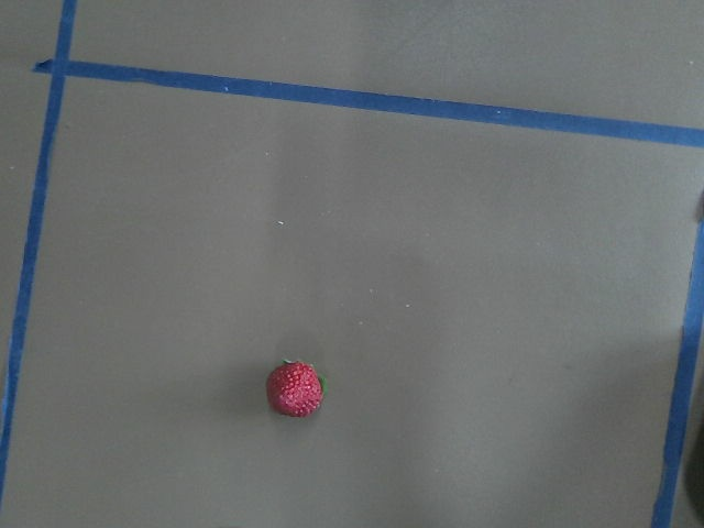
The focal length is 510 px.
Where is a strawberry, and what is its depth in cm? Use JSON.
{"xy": [294, 385], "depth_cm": 28.0}
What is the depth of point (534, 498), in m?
0.291
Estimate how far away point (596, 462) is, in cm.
28.7
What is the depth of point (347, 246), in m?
0.303
